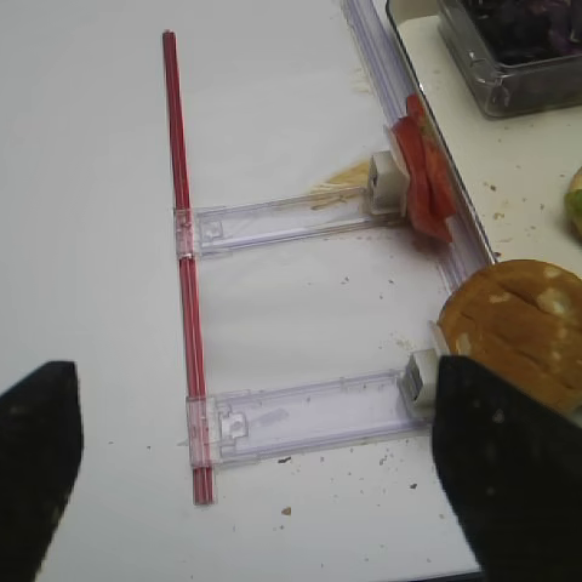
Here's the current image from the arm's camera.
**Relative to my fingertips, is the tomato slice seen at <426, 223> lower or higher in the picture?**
Higher

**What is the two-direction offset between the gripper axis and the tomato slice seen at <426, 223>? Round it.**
Right: 0.11 metres / down: 0.04 metres

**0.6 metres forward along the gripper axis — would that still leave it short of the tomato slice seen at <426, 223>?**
Nope

